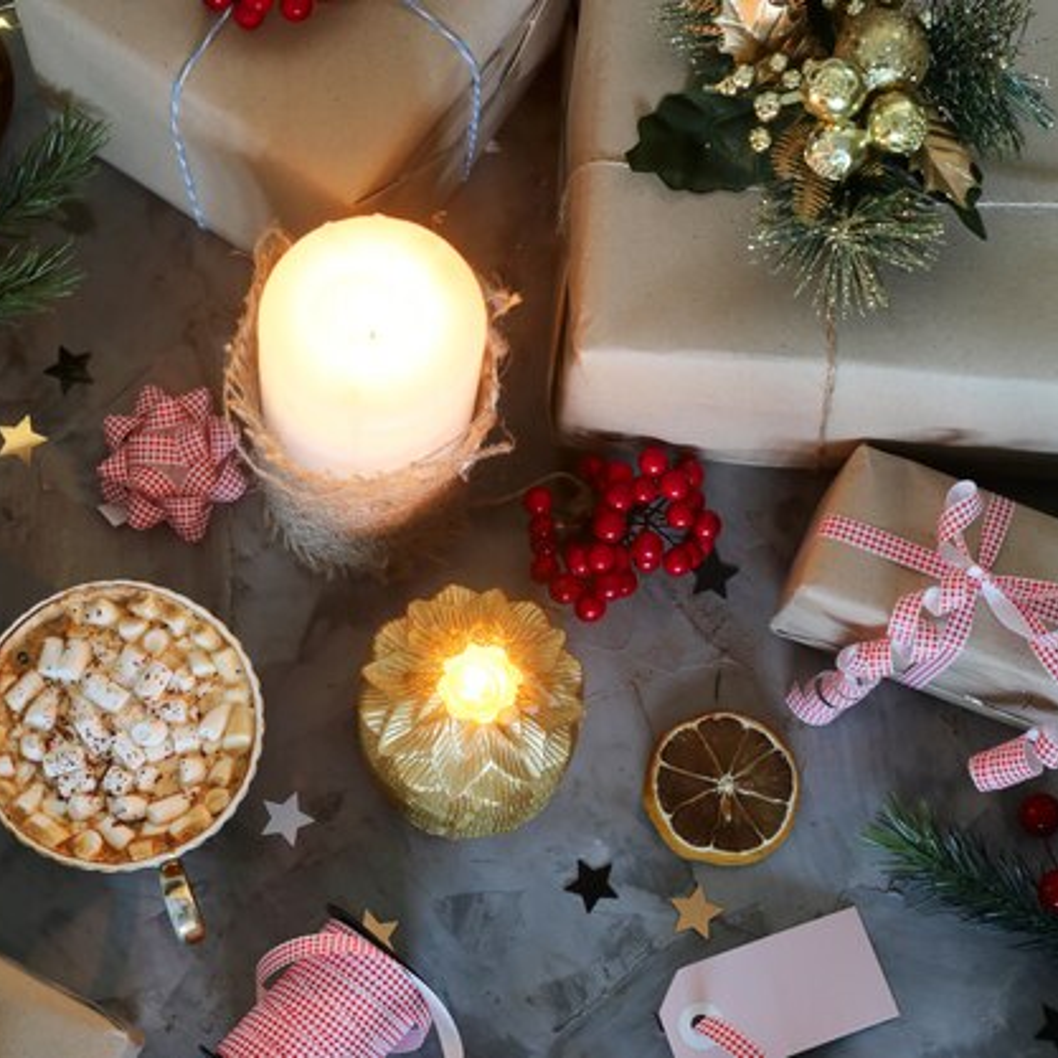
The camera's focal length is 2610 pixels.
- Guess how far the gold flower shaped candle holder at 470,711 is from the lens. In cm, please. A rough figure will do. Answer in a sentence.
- From where the picture was taken, the gold flower shaped candle holder at 470,711 is about 88 cm away.
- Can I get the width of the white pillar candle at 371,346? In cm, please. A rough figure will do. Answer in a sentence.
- Edge to edge, the white pillar candle at 371,346 spans 7 cm.
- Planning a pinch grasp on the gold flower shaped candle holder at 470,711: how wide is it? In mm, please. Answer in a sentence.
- Edge to edge, the gold flower shaped candle holder at 470,711 spans 76 mm.
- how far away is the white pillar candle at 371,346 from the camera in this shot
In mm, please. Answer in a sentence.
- Along the camera's viewing axis, the white pillar candle at 371,346 is 860 mm out.
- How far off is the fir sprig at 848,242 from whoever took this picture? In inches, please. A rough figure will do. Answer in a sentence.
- The fir sprig at 848,242 lies at roughly 34 in from the camera.
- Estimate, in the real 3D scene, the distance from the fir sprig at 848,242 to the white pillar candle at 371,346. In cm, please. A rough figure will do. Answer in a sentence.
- The straight-line distance between the fir sprig at 848,242 and the white pillar candle at 371,346 is 16 cm.
